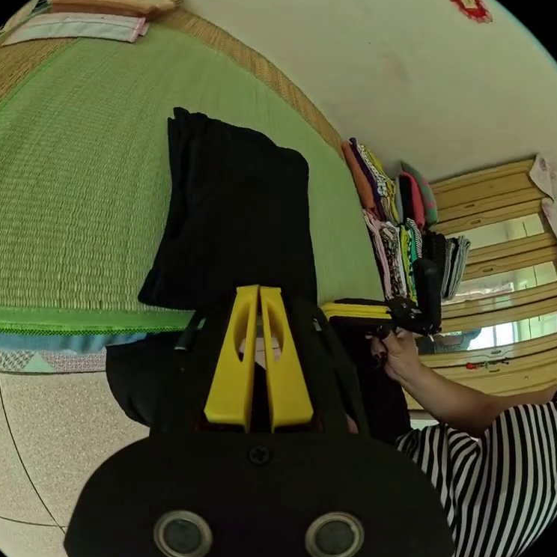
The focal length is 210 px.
**Question:** Which one is farther, camera-wise: the point at <393, 167> or the point at <352, 153>?
1. the point at <352, 153>
2. the point at <393, 167>
**Answer:** 2.

**Question:** Find the distance between the point at <213, 221> and the camera.
1. 11 inches
2. 5 inches
**Answer:** 1.

**Question:** Camera-to-point at <370, 144> range?
1. 10 inches
2. 50 inches
3. 17 inches
4. 30 inches
**Answer:** 2.

**Question:** Quick one: depth of the point at <227, 241>?
1. 110 inches
2. 51 inches
3. 24 inches
4. 11 inches
**Answer:** 4.

**Question:** Measure the point at <352, 153> to the point at <161, 254>, straight line.
1. 49 inches
2. 24 inches
3. 100 inches
**Answer:** 1.

**Question:** So how far is the point at <213, 221> from the point at <393, 167>?
1. 42 inches
2. 24 inches
3. 72 inches
**Answer:** 3.

